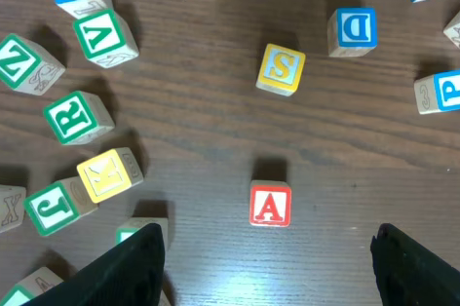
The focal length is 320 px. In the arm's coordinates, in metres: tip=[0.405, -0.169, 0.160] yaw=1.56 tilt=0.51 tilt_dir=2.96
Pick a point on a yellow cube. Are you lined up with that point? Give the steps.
Yellow cube: at (285, 60)
Where the gripper would land: (245, 181)
Gap right in the image ≈ 0.027 m
Gap up in the image ≈ 0.091 m
Image right, in the arm's axes = (cos(yaw), sin(yaw)) = (cos(1.56), sin(1.56)) = (0.011, 1.000)
Image up, in the arm's axes = (-sin(yaw), cos(yaw)) = (-1.000, 0.011)
Move = gap right * image right + gap up * image up = 0.027 * (0.011, 1.000) + 0.091 * (-1.000, 0.011) = (-0.091, 0.028) m
Goal = tip + move = (0.405, -0.169) + (-0.091, 0.028) = (0.314, -0.141) m
Distance to move = sqrt((-0.091)^2 + 0.028^2) = 0.095 m
Lined up (within 0.02 m)? 0.095 >= 0.02, so no
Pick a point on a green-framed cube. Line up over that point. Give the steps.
Green-framed cube: at (102, 29)
Where the gripper would land: (245, 181)
Gap right in the image ≈ -0.104 m
Gap up in the image ≈ 0.111 m
Image right, in the arm's axes = (cos(yaw), sin(yaw)) = (cos(1.56), sin(1.56)) = (0.011, 1.000)
Image up, in the arm's axes = (-sin(yaw), cos(yaw)) = (-1.000, 0.011)
Move = gap right * image right + gap up * image up = -0.104 * (0.011, 1.000) + 0.111 * (-1.000, 0.011) = (-0.112, -0.103) m
Goal = tip + move = (0.405, -0.169) + (-0.112, -0.103) = (0.293, -0.272) m
Distance to move = sqrt((-0.112)^2 + (-0.103)^2) = 0.152 m
Lined up before the move (within 0.02 m)? 0.152 >= 0.02, so no
